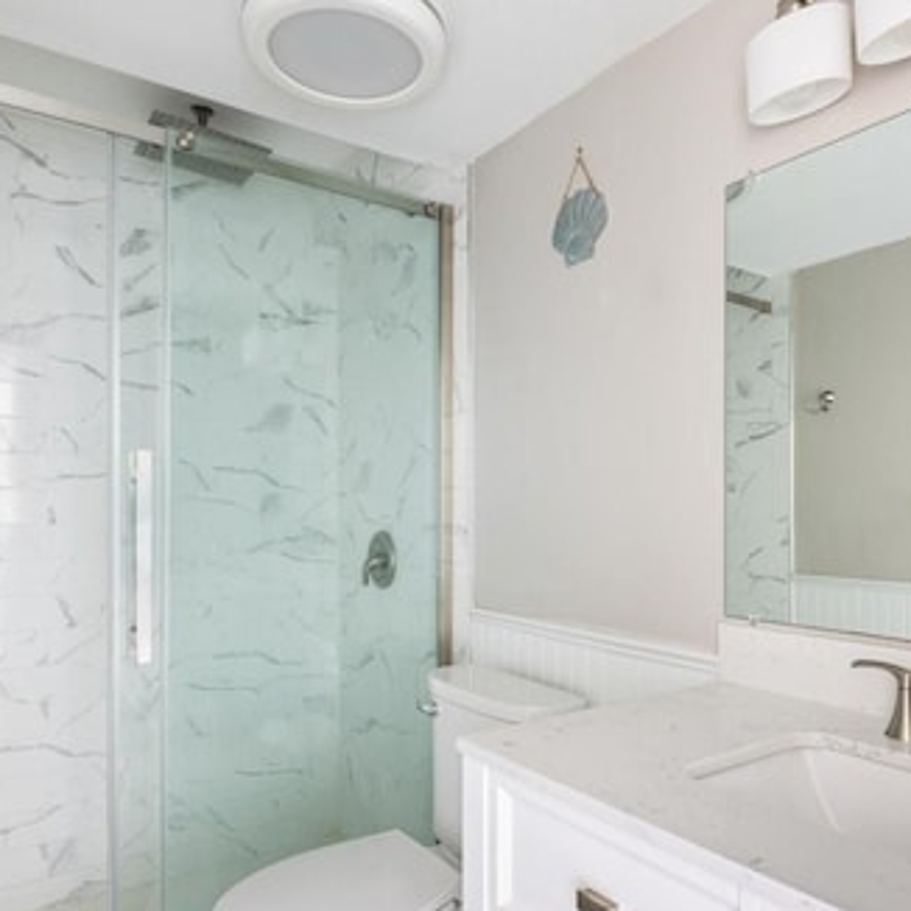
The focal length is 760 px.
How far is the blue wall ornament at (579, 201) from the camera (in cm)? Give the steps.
Opposite edges: (584, 151), (552, 248)
Physical span ≈ 23.8 cm
Apparent span = sqrt((584 - 552)^2 + (248 - 151)^2) = 102 px
Depth = focal length * physical span / apparent span = 760 * 23.8 / 102 = 177.3 cm
